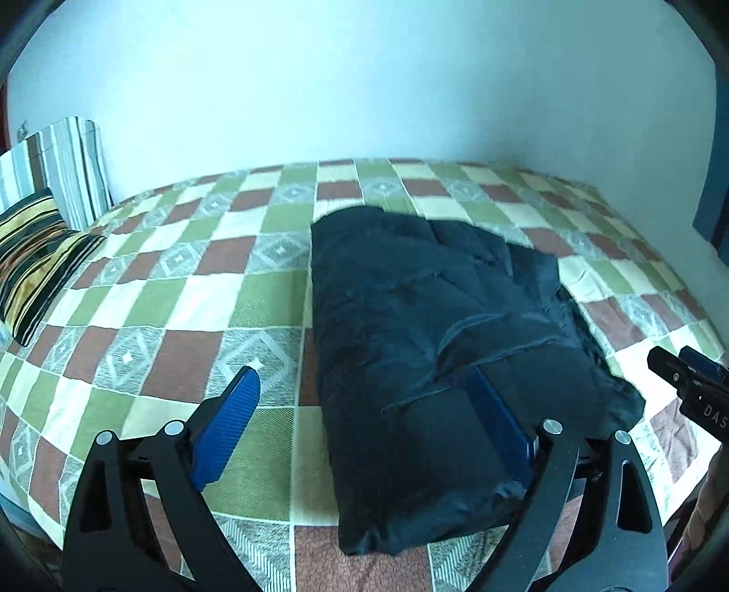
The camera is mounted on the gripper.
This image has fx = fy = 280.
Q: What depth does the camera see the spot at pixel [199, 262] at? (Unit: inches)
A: 15.8
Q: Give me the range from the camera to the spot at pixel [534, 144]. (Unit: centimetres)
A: 70.3
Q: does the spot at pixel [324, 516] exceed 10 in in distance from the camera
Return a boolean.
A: false
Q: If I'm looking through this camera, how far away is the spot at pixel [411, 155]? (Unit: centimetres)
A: 75.2
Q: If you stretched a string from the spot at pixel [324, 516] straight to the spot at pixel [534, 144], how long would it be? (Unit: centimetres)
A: 104.4
